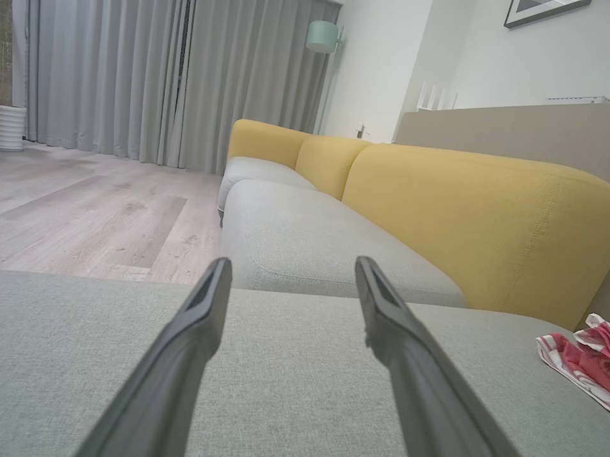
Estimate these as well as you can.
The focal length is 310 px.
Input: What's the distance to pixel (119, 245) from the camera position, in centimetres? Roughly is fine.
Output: 128 centimetres from the camera.
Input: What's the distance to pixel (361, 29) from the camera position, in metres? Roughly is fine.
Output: Looks like 2.72 metres.
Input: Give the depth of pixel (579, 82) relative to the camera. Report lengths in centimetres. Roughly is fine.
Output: It's about 121 centimetres away.
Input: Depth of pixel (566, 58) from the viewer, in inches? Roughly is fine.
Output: I'd estimate 50 inches.
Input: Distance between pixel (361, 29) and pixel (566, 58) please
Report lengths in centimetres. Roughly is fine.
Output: Close to 186 centimetres.
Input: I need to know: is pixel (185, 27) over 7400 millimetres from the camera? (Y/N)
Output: N
